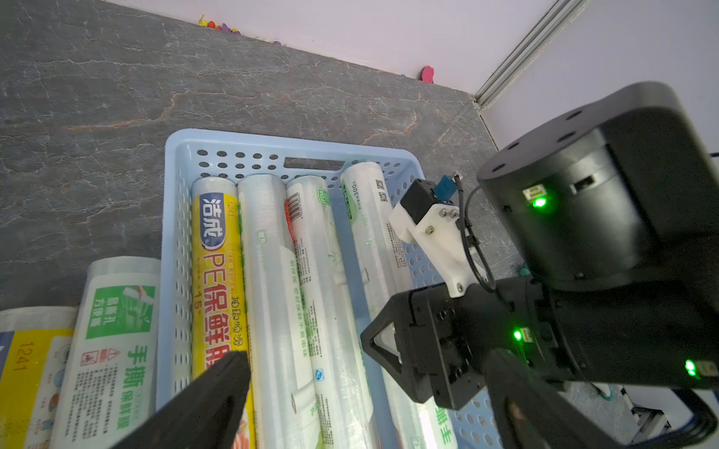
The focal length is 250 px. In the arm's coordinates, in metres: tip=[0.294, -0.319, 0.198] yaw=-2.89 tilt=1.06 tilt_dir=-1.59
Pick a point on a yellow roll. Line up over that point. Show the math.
Yellow roll: pixel (218, 289)
Where the gripper would land: (288, 371)
Offset right in the image ≈ -0.064 m
Offset up in the image ≈ 0.055 m
Image right, in the arm's axes = (cos(yaw), sin(yaw)) = (cos(-2.89), sin(-2.89)) = (-0.969, -0.249)
Image up, in the arm's axes = (-sin(yaw), cos(yaw)) = (0.249, -0.969)
Move = offset right × image right + offset up × image up = -0.064 × (-0.969, -0.249) + 0.055 × (0.249, -0.969) = (0.076, -0.037) m
Target = tip + move = (0.294, -0.319) + (0.076, -0.037) = (0.370, -0.356) m
Length of the move = √(0.076² + (-0.037)²) = 0.085 m
Lined up before moving (within 0.02 m)? 0.085 ≥ 0.02, so no
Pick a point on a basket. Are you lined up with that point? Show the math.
Basket: pixel (233, 156)
Where the gripper would land: (288, 371)
Offset right in the image ≈ -0.078 m
Offset up in the image ≈ 0.161 m
Image right, in the arm's axes = (cos(yaw), sin(yaw)) = (cos(-2.89), sin(-2.89)) = (-0.969, -0.249)
Image up, in the arm's axes = (-sin(yaw), cos(yaw)) = (0.249, -0.969)
Move = offset right × image right + offset up × image up = -0.078 × (-0.969, -0.249) + 0.161 × (0.249, -0.969) = (0.116, -0.137) m
Target = tip + move = (0.294, -0.319) + (0.116, -0.137) = (0.410, -0.456) m
Length of the move = √(0.116² + (-0.137)²) = 0.180 m
Lined up (within 0.02 m)? 0.180 ≥ 0.02, so no
